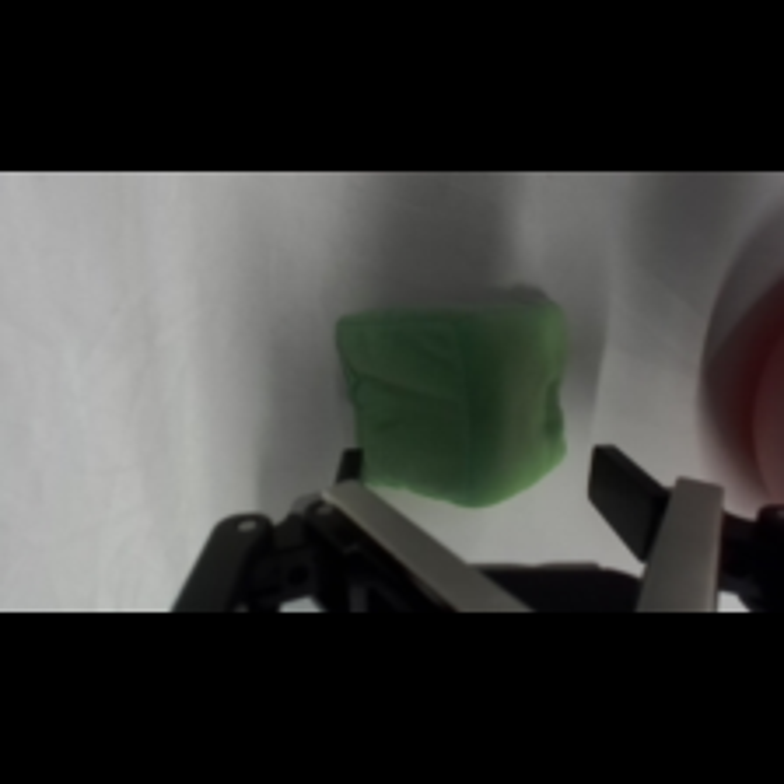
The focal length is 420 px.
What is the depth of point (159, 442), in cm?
19.9
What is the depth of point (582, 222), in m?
0.18
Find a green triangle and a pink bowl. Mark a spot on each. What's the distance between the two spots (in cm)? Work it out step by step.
Green triangle: at (453, 400), depth ~ 15.7 cm
Pink bowl: at (757, 376), depth ~ 20.1 cm
Difference across the image ~ 15.2 cm
Depth difference = 20.1 - 15.7 = 4.4 cm
Straight-line distance = sqrt(difference across the image**2 + depth difference**2) = sqrt(15.2**2 + 4.4**2) = 15.8 cm
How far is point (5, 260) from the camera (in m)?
0.18
